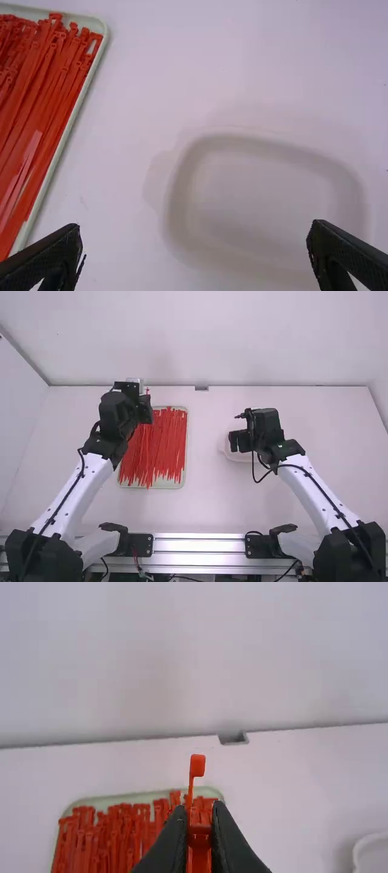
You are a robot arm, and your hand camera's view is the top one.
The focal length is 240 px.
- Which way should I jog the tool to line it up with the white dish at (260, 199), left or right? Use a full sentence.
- The white dish at (260, 199) is positioned to the gripper's right.
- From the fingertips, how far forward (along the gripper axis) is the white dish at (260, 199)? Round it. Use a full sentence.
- The fingertips would draw level with the white dish at (260, 199) after a forward move of 14 centimeters.
